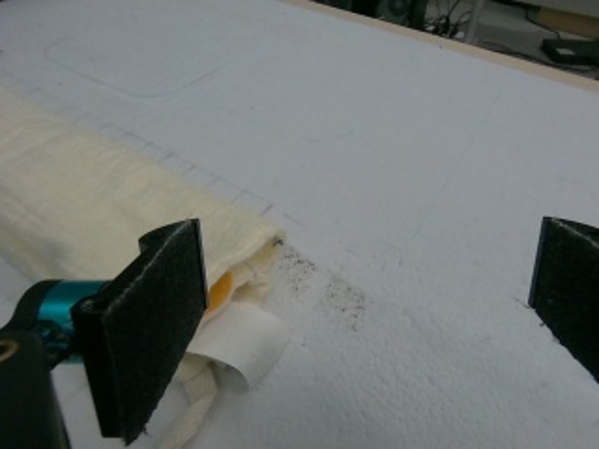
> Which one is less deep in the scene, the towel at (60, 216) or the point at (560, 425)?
The point at (560, 425).
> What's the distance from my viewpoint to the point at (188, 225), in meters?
About 0.099m.
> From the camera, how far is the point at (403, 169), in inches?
About 9.8in.
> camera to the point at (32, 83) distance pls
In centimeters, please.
About 31.6cm.
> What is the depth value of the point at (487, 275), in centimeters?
About 19.4cm.
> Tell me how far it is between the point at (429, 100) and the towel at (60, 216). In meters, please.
About 0.256m.
